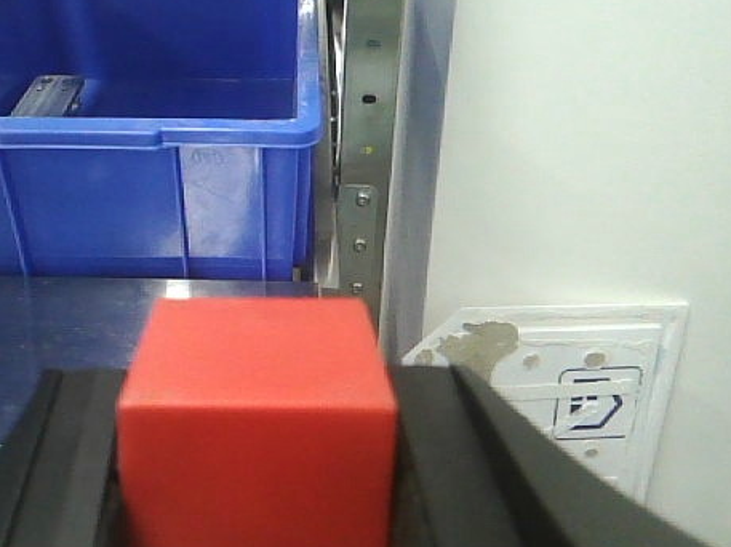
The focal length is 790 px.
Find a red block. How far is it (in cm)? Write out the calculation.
Location: (258, 434)
Edges: (117, 457), (394, 457)
Apparent size = 394 - 117 = 277 px
True size ≈ 3.1 cm
Depth = focal length · true size / apparent size = 790 · 3.1 / 277 = 8.8 cm
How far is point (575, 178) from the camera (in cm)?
81.4
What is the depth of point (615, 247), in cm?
84.1
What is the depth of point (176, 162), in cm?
59.3
